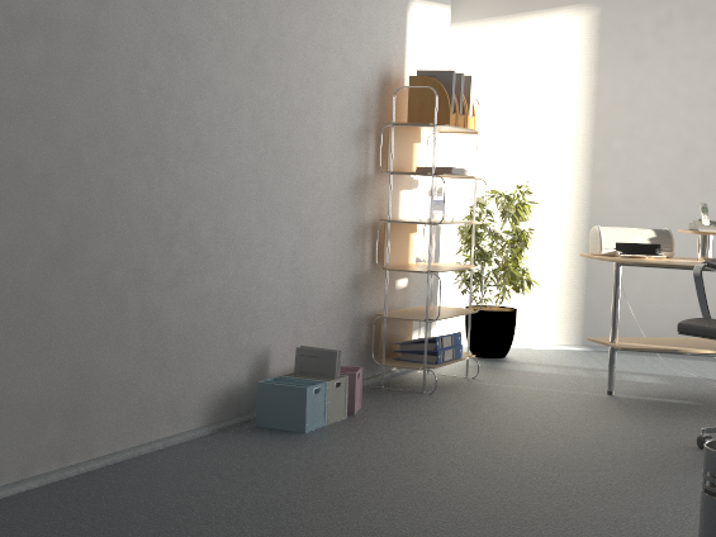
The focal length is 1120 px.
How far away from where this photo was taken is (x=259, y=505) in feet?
12.1

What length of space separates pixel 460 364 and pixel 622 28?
101 inches

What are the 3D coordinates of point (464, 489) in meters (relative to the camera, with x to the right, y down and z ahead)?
(0.37, 0.78, 3.93)

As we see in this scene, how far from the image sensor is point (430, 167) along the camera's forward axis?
596 centimetres

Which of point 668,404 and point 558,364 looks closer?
point 668,404

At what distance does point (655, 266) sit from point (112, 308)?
2.90 metres

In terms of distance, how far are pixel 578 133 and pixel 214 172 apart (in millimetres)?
3535

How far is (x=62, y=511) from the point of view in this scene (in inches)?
141

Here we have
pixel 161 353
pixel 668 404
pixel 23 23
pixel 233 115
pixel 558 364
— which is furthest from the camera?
pixel 558 364

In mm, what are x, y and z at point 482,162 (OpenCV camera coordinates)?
(835, -711, 7514)

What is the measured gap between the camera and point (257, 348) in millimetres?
5046

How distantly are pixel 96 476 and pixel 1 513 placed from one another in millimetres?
487

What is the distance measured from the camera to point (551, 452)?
452 cm

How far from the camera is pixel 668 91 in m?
7.46

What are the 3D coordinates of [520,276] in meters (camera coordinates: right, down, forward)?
(1.04, 0.05, 7.16)

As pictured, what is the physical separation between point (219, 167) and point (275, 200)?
453 mm

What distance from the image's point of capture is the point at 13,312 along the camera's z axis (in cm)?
374

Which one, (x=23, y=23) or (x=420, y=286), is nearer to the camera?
(x=23, y=23)

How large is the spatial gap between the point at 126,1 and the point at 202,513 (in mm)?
1835

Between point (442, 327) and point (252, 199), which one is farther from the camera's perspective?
point (442, 327)

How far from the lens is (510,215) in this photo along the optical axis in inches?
272

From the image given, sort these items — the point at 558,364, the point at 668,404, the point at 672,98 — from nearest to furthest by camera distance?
1. the point at 668,404
2. the point at 558,364
3. the point at 672,98

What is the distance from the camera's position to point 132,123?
4198mm
